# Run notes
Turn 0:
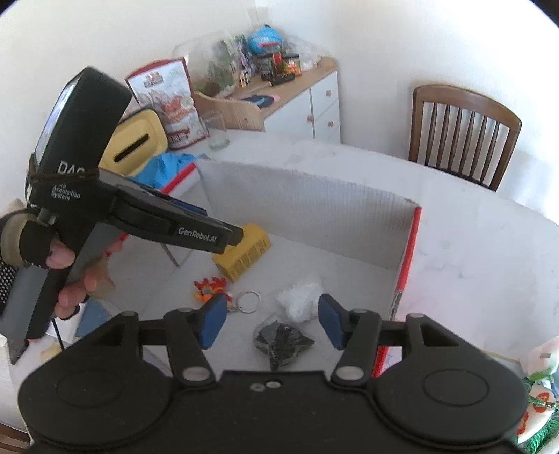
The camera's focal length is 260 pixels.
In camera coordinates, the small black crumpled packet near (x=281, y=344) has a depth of 9.3 in.
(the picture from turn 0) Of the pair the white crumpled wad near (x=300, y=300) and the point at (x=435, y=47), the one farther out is the point at (x=435, y=47).
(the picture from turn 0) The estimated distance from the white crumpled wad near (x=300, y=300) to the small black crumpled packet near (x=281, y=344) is 2.1 in.
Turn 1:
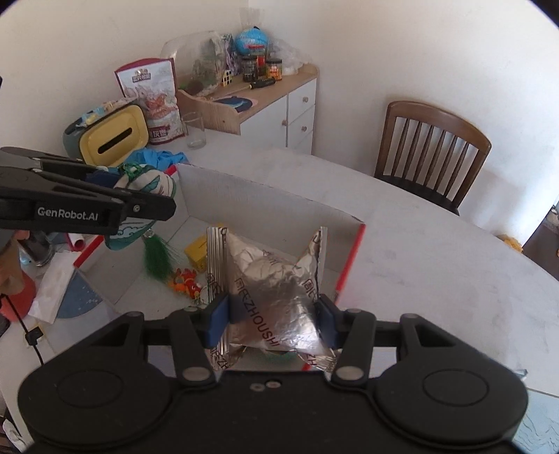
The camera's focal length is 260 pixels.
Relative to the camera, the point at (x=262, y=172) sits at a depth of 20.3 in.
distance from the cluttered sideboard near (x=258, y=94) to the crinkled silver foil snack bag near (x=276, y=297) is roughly 31.7 in
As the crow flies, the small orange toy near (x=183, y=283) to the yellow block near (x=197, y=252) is 1.9 in.
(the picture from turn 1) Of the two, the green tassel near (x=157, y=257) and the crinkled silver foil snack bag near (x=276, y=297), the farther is the green tassel.
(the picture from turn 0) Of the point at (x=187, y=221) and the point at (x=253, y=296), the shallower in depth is the point at (x=187, y=221).
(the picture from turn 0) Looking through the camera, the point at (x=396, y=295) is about 6.6 in away.
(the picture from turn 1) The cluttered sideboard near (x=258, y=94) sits 29.9 in from the camera.
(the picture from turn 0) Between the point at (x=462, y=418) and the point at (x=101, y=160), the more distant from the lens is the point at (x=101, y=160).
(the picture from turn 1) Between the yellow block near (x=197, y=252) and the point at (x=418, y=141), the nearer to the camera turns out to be the yellow block near (x=197, y=252).
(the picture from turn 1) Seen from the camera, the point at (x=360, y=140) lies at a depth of 43.6 in.
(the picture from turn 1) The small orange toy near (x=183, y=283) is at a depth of 13.3 in.
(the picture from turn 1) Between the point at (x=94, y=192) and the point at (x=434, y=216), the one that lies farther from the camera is the point at (x=434, y=216).
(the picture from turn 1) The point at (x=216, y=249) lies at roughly 5.6 in from the camera.
